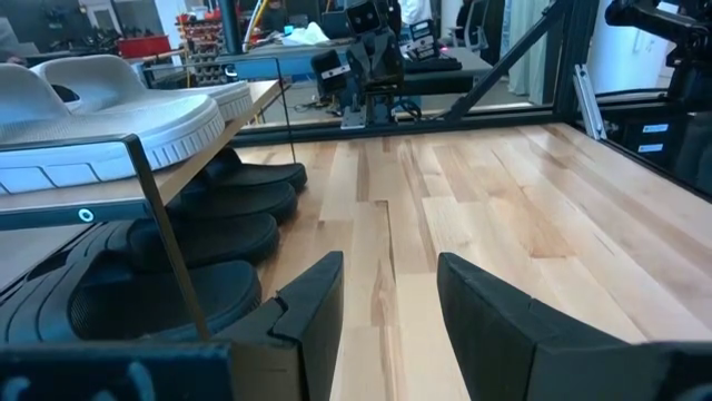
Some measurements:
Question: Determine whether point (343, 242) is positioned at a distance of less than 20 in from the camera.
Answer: yes

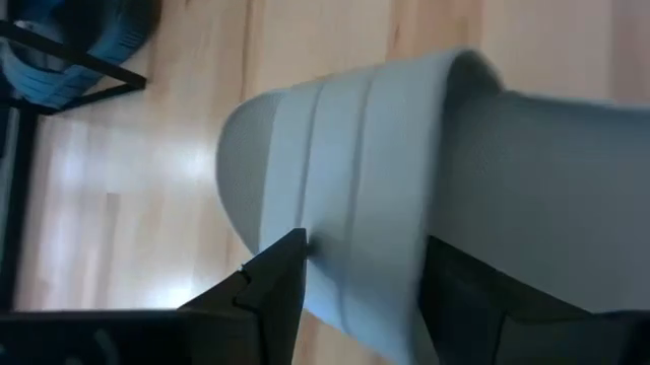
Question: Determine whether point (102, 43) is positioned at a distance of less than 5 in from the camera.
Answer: no

